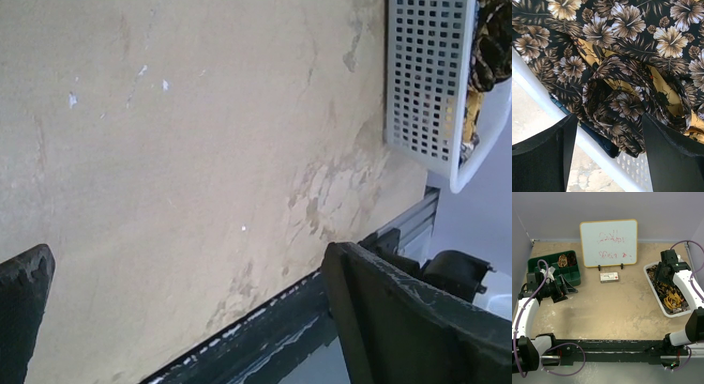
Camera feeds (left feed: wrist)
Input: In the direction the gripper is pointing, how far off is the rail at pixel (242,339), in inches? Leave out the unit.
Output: 4.2
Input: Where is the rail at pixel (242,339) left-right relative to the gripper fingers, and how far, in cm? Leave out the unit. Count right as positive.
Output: 2.9
